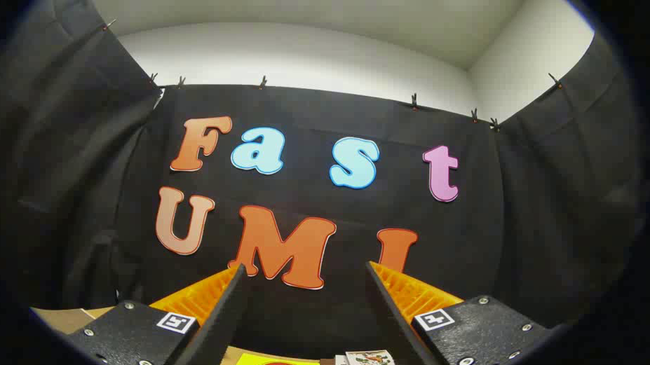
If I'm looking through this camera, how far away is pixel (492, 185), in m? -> I'd say 0.835 metres.
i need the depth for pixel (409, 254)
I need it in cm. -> 75.7 centimetres.
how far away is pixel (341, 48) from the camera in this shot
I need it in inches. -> Approximately 73.1 inches.
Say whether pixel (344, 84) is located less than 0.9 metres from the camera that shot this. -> no
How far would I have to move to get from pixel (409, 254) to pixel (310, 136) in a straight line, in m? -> It's about 0.655 metres.
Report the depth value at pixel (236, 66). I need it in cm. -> Estimated at 169.3 centimetres.
